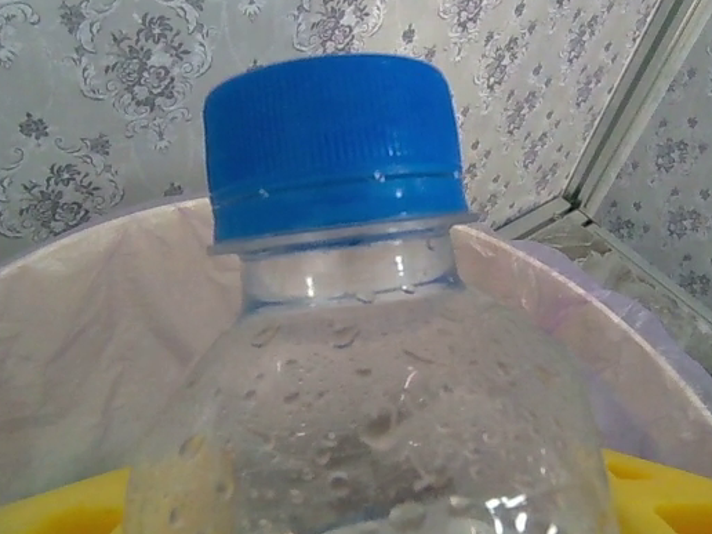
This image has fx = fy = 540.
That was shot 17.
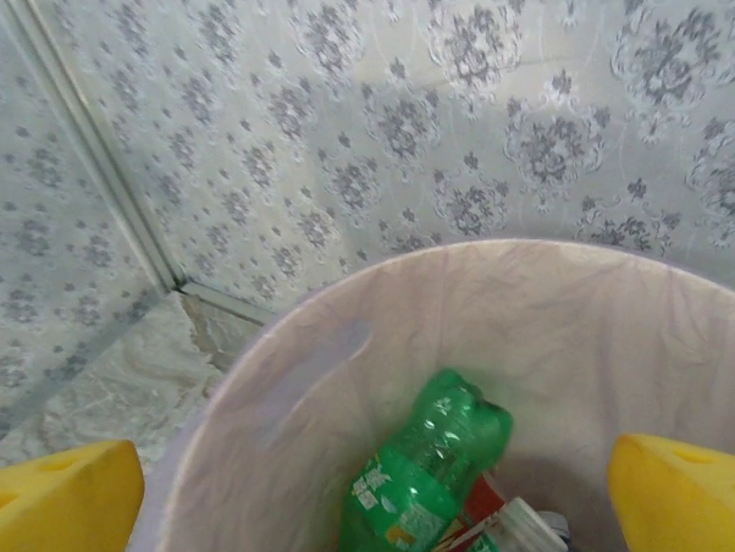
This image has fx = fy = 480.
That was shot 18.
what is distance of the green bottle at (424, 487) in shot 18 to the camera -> about 269 millimetres
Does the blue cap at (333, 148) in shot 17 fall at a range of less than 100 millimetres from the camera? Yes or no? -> yes
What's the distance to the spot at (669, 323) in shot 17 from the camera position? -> about 582 millimetres
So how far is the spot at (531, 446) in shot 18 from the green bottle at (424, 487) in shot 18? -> about 120 millimetres
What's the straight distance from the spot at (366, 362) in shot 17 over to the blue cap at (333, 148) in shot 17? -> about 26 millimetres
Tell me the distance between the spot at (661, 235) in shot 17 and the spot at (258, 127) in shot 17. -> about 741 millimetres
